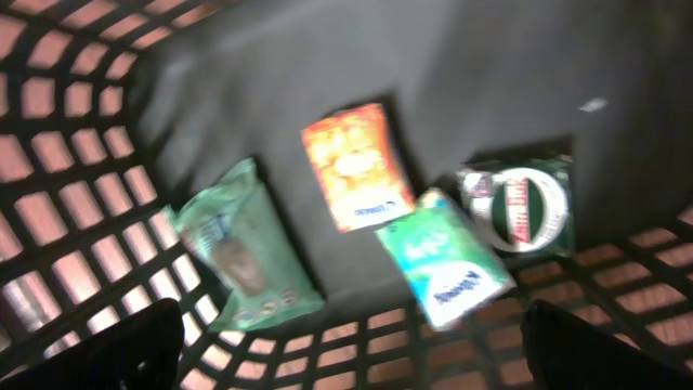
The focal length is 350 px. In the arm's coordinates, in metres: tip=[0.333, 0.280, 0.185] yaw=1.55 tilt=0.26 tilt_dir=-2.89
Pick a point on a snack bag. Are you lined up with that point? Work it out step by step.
Snack bag: at (456, 274)
Spot straight below the gripper: (362, 204)
Error right in the picture ≈ 0.057 m
Error up in the picture ≈ -0.034 m
Picture right, in the arm's axes = (cos(yaw), sin(yaw)) = (cos(1.55), sin(1.55)) = (0.021, 1.000)
Picture up, in the arm's axes = (-sin(yaw), cos(yaw)) = (-1.000, 0.021)
Move = error right × picture right + error up × picture up = 0.057 × (0.021, 1.000) + (-0.034) × (-1.000, 0.021) = (0.035, 0.056) m
Goal = tip + move = (0.333, 0.280) + (0.035, 0.056) = (0.368, 0.336) m
Length of the move = √(0.035² + 0.056²) = 0.066 m
Lined up (within 0.02 m)? 0.066 ≥ 0.02, so no
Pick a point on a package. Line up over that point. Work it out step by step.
Package: at (354, 161)
Spot straight below the gripper: (362, 204)
Error right in the picture ≈ -0.005 m
Error up in the picture ≈ 0.028 m
Picture right, in the arm's axes = (cos(yaw), sin(yaw)) = (cos(1.55), sin(1.55)) = (0.021, 1.000)
Picture up, in the arm's axes = (-sin(yaw), cos(yaw)) = (-1.000, 0.021)
Move = error right × picture right + error up × picture up = -0.005 × (0.021, 1.000) + 0.028 × (-1.000, 0.021) = (-0.028, -0.004) m
Goal = tip + move = (0.333, 0.280) + (-0.028, -0.004) = (0.305, 0.276) m
Length of the move = √((-0.028)² + (-0.004)²) = 0.028 m
Lined up before the move (within 0.02 m)? 0.028 ≥ 0.02, so no
